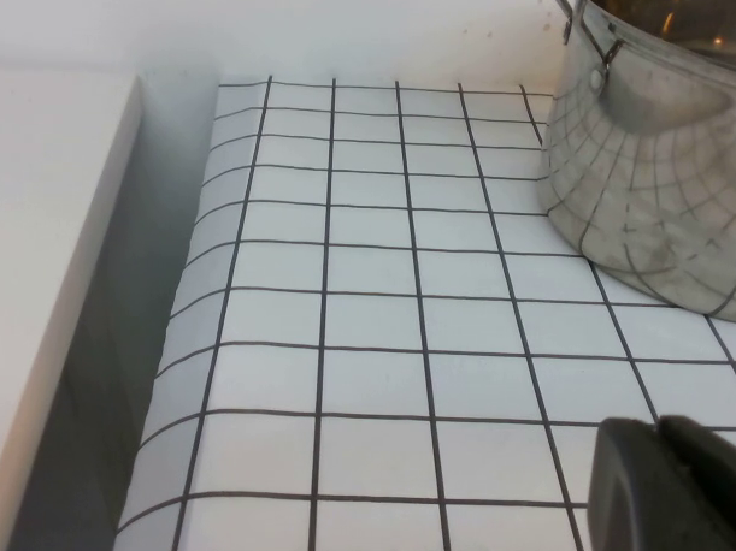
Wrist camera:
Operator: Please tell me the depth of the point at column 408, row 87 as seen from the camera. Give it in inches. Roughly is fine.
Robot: The depth is 23 in.
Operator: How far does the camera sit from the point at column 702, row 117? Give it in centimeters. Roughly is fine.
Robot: Estimated at 32 cm.
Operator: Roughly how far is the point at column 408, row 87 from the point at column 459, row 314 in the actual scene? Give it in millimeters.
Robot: Best guess: 272 mm.
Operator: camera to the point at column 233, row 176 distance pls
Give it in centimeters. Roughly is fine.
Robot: About 47 cm.
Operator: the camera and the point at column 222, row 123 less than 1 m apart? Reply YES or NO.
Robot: YES.
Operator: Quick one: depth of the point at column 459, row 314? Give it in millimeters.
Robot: It's about 370 mm away.
